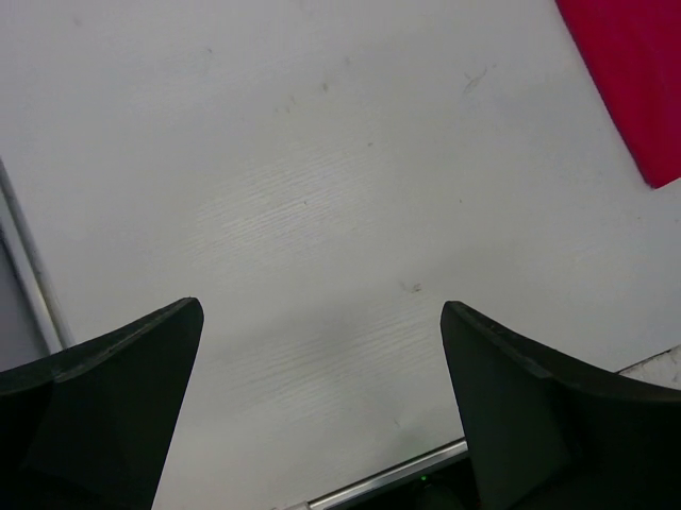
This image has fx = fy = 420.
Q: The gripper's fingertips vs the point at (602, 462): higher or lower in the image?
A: Higher.
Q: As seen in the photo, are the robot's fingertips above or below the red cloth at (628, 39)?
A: Below.
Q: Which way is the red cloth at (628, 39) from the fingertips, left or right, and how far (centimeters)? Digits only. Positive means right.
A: 25.9
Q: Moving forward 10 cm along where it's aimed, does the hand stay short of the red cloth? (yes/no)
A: Yes.
